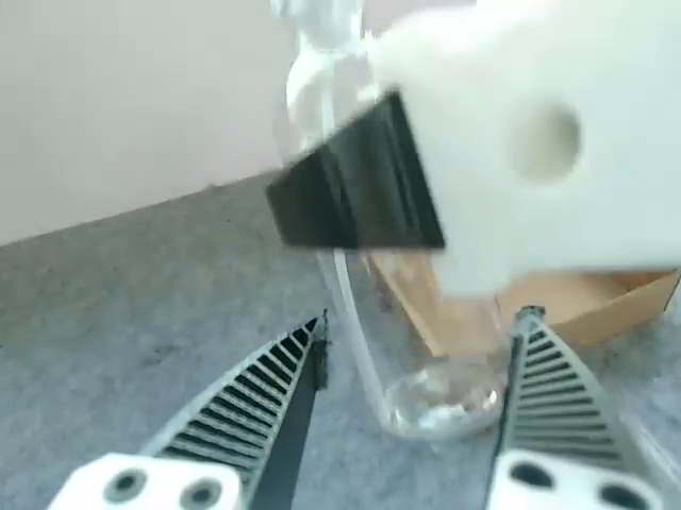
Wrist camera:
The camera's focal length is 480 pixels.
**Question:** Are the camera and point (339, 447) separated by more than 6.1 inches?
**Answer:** yes

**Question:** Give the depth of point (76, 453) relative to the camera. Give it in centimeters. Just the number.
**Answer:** 29

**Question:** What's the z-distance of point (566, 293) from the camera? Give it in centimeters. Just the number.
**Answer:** 31

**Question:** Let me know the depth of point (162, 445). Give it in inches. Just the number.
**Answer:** 3

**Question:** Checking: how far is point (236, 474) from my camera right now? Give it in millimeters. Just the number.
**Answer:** 77

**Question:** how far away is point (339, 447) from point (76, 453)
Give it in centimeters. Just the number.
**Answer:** 16

